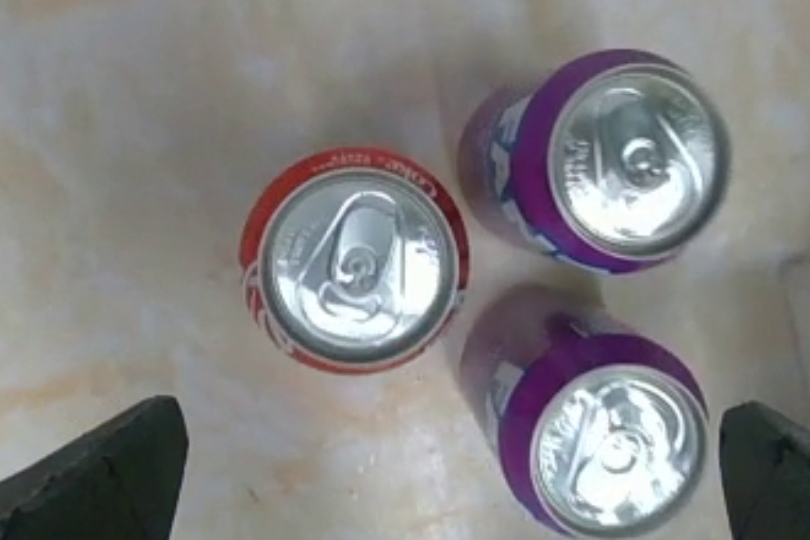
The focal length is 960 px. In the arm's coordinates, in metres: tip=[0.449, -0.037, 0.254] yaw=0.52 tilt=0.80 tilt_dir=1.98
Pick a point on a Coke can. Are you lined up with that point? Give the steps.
Coke can: pixel (354, 236)
Going straight down, the gripper lands at: (413, 344)
Error right in the image ~ -0.016 m
Error up in the image ~ 0.030 m
Image right, in the arm's axes = (cos(yaw), sin(yaw)) = (cos(0.52), sin(0.52)) = (0.868, 0.497)
Image up, in the arm's axes = (-sin(yaw), cos(yaw)) = (-0.497, 0.868)
Move = error right * image right + error up * image up = -0.016 * (0.868, 0.497) + 0.030 * (-0.497, 0.868) = (-0.029, 0.018) m
Target = tip + move = (0.449, -0.037) + (-0.029, 0.018) = (0.420, -0.019) m
Distance to move = sqrt((-0.029)**2 + 0.018**2) = 0.034 m
Lined up (within 0.02 m)? 0.034 >= 0.02, so no
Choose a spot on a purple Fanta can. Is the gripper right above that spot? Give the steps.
Purple Fanta can: pixel (600, 168)
Going straight down, the gripper lands at: (413, 344)
Error right in the image ~ 0.052 m
Error up in the image ~ 0.048 m
Image right, in the arm's axes = (cos(yaw), sin(yaw)) = (cos(0.52), sin(0.52)) = (0.868, 0.497)
Image up, in the arm's axes = (-sin(yaw), cos(yaw)) = (-0.497, 0.868)
Move = error right * image right + error up * image up = 0.052 * (0.868, 0.497) + 0.048 * (-0.497, 0.868) = (0.021, 0.068) m
Target = tip + move = (0.449, -0.037) + (0.021, 0.068) = (0.470, 0.031) m
Distance to move = sqrt(0.021**2 + 0.068**2) = 0.071 m
Lined up (within 0.02 m)? 0.071 >= 0.02, so no
